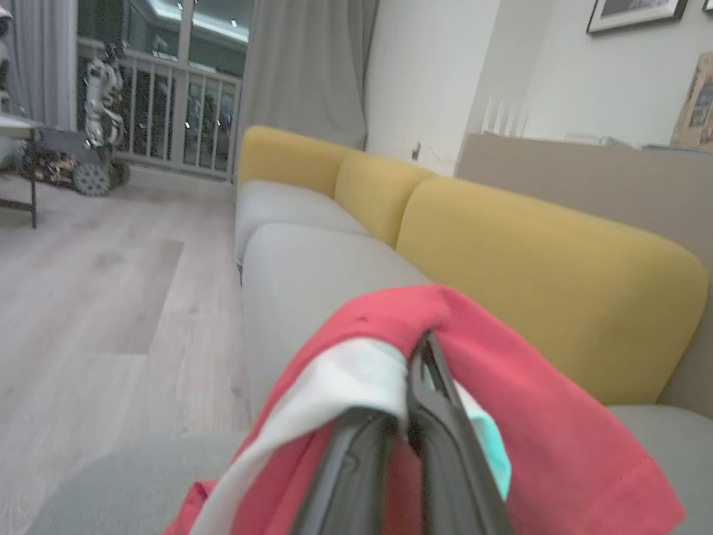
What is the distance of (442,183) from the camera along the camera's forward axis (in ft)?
5.35

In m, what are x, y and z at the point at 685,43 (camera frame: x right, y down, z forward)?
(1.122, -0.771, 1.287)

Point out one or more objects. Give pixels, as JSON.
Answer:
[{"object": "shorts", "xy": [542, 446]}]

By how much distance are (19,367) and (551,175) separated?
1.63 m

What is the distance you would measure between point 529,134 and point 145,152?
3.14 meters

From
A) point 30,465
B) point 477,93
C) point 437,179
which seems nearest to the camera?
point 30,465

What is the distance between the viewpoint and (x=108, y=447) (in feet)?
2.96

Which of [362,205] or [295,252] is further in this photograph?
[362,205]

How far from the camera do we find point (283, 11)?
3.34m

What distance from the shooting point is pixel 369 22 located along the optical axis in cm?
352.6

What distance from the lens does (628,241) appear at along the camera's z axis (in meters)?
0.81

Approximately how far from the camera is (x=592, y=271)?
2.708 feet

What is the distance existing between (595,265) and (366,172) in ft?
5.33

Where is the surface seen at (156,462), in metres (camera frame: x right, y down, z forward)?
(-0.211, 0.207, 0.456)

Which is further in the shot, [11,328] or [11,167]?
[11,167]

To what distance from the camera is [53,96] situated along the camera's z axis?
318.4 centimetres

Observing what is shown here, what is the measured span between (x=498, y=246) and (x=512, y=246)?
63 millimetres

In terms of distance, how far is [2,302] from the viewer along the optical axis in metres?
1.39
